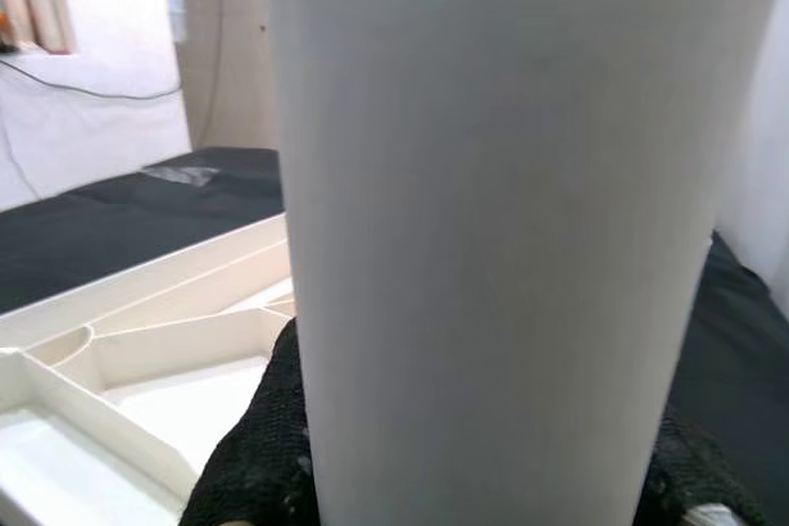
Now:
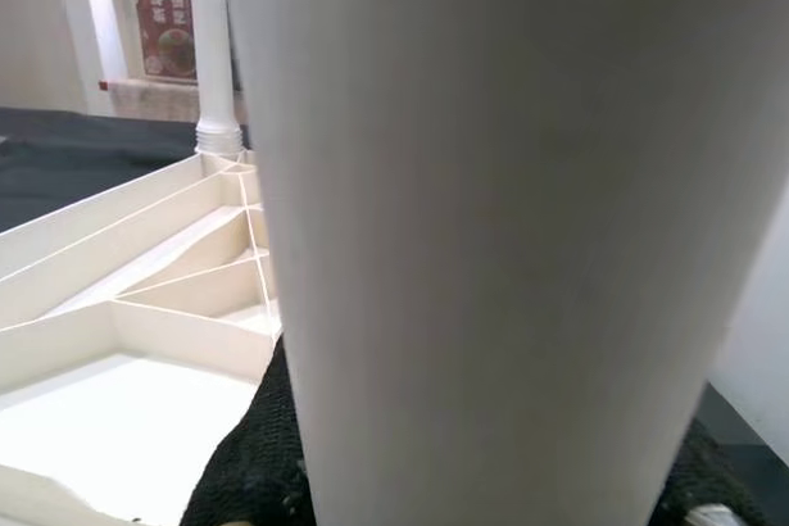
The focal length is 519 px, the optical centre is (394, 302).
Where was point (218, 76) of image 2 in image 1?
hidden
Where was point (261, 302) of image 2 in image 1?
hidden
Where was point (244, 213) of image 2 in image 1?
hidden
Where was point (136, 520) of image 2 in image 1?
hidden
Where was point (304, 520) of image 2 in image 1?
on the gripper
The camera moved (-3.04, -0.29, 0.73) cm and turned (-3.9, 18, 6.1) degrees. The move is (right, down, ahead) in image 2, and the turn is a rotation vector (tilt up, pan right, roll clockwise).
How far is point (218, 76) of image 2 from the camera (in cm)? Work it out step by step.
Same point in image 1: hidden, so can't triangulate
Depth: about 53.4 cm
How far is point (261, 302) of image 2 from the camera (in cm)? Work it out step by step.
Same point in image 1: hidden, so can't triangulate
Depth: about 32.3 cm
